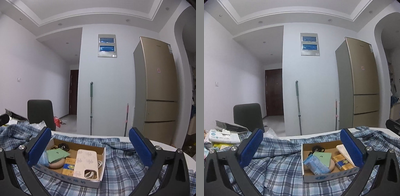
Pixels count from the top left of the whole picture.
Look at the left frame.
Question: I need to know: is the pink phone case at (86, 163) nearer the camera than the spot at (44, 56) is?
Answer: Yes.

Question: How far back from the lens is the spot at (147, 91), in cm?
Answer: About 93.6 centimetres.

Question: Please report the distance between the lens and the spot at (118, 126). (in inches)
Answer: About 56.6 inches.

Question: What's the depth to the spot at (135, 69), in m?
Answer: About 1.388 metres.

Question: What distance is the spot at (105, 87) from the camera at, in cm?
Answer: About 147.1 centimetres.

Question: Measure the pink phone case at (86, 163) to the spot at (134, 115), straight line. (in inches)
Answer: About 51.1 inches.

